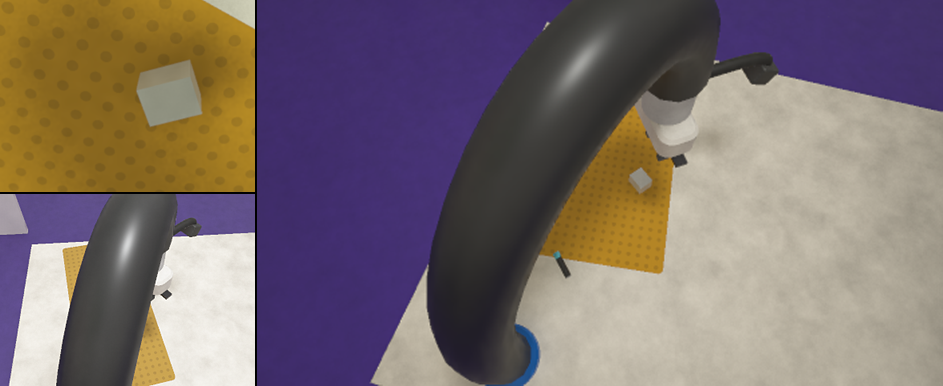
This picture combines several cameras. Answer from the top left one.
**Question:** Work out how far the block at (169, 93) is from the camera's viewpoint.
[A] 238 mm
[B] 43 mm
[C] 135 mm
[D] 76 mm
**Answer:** A

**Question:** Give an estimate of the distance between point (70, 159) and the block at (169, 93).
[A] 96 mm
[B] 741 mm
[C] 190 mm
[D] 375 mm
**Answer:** A

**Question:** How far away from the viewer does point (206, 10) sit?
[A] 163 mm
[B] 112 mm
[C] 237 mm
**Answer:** C

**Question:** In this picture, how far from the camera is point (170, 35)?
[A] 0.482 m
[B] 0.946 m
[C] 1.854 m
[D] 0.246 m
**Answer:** D

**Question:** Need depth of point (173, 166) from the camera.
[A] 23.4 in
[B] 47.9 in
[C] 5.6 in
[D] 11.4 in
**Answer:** D

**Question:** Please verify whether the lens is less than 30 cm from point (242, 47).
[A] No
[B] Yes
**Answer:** B

